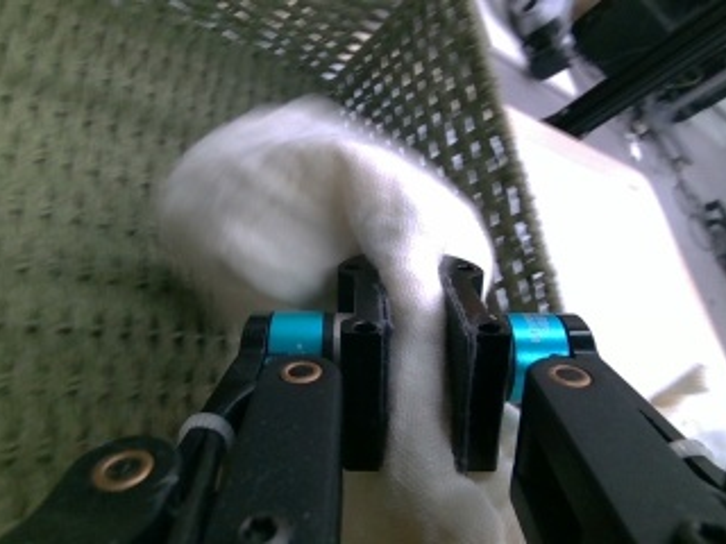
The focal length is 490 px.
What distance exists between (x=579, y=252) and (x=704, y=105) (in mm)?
3795

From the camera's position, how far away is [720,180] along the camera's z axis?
370.9 cm

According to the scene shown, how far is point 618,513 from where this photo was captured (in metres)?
0.047

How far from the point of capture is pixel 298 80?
1.048 feet

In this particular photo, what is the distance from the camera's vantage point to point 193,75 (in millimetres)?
268

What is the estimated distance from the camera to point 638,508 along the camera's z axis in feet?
0.156

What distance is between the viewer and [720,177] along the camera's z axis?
3.752 meters

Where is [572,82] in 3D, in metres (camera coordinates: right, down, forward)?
(1.102, -0.997, 2.586)

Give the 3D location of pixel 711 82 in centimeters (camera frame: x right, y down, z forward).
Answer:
(225.7, -123.0, 318.8)

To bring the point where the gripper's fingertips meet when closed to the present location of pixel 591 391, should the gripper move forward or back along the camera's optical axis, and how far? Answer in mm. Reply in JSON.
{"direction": "back", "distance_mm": 48}

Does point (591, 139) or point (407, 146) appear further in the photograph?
point (591, 139)

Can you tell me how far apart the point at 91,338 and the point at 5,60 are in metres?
0.129

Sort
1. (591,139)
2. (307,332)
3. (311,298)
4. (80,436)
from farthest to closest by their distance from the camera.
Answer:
(591,139), (80,436), (311,298), (307,332)

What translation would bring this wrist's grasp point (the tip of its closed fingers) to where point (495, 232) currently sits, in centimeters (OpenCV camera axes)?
(4.7, -2.4, 9.4)

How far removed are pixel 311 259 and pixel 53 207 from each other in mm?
144

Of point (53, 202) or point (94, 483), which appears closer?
point (94, 483)

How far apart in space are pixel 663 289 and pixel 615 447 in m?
0.619

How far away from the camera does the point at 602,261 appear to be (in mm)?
505

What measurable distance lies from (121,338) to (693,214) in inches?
142.54

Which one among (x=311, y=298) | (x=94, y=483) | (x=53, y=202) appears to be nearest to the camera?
(x=94, y=483)

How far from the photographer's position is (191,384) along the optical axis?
204mm

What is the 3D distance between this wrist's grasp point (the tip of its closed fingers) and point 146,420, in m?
0.128

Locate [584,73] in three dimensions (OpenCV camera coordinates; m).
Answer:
(1.217, -1.095, 2.709)

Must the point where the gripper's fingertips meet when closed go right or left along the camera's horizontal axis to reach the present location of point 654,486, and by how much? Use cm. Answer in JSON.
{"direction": "right", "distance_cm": 2.1}

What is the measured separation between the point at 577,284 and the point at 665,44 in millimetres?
1180

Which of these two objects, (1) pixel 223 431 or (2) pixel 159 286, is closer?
(1) pixel 223 431

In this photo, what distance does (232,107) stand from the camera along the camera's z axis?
27.6 cm
